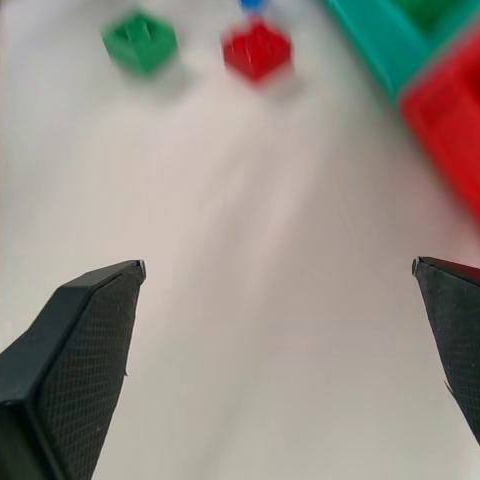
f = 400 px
camera to the red block seen at column 258, row 50 distance pls
[inches]
Answer:
about 9.5 inches
Determine the physical width of the red block seen at column 258, row 50. [inches]
Answer:
about 1.5 inches
